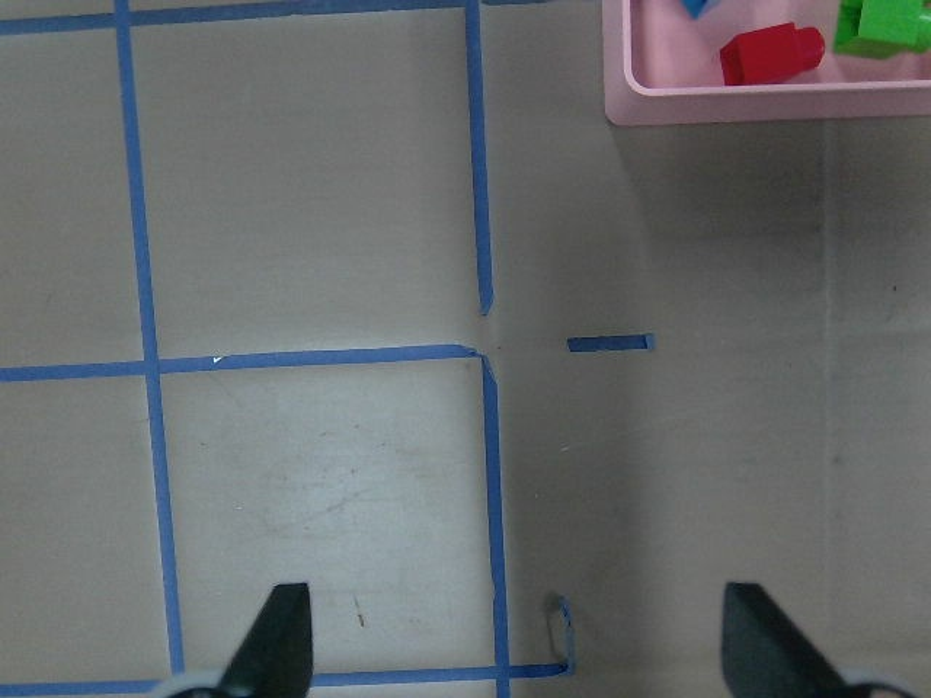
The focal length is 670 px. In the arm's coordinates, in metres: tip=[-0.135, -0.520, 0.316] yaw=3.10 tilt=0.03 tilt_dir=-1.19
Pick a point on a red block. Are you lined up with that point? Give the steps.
Red block: at (771, 54)
Spot straight below the gripper: (493, 397)
Error right in the image ≈ 0.180 m
Error up in the image ≈ 0.225 m
Image right, in the arm's axes = (cos(yaw), sin(yaw)) = (cos(3.10), sin(3.10)) = (-0.999, 0.042)
Image up, in the arm's axes = (-sin(yaw), cos(yaw)) = (-0.042, -0.999)
Move = error right · image right + error up · image up = 0.180 · (-0.999, 0.042) + 0.225 · (-0.042, -0.999) = (-0.189, -0.217) m
Goal = tip + move = (-0.135, -0.520) + (-0.189, -0.217) = (-0.324, -0.737) m
Distance to move = √((-0.189)² + (-0.217)²) = 0.288 m
Lined up (within 0.02 m)? 0.288 ≥ 0.02, so no
